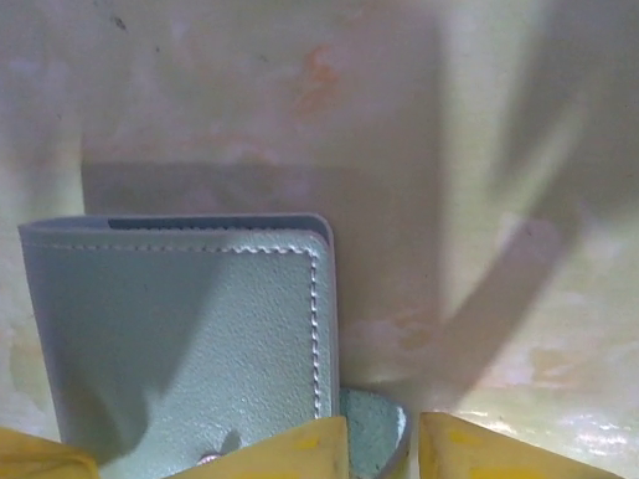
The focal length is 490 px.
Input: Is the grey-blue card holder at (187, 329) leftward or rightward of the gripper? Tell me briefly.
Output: Looks like left.
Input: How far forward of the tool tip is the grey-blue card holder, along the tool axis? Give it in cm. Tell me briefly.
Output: 1.9cm along the approach axis.
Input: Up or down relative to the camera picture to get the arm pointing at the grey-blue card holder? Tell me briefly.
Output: Needs to go up.
